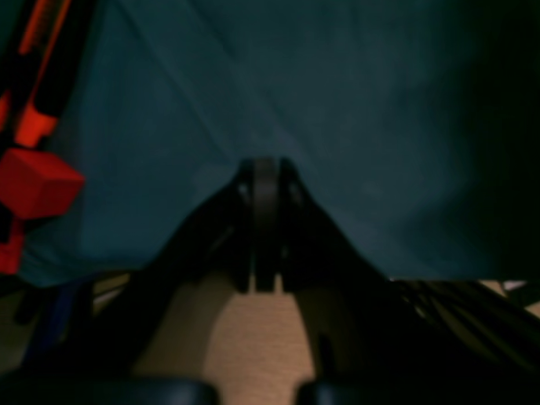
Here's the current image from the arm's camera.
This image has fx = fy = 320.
the bare tablecloth @ <353, 110> z distance from camera - 17.7 centimetres
Distance (the bare tablecloth @ <353, 110>, the surface at <25, 39>) - 19.8 centimetres
d(the surface at <211, 171>, the surface at <492, 84>) - 16.0 centimetres
the surface at <499, 30> to the surface at <445, 261> dist - 12.3 centimetres
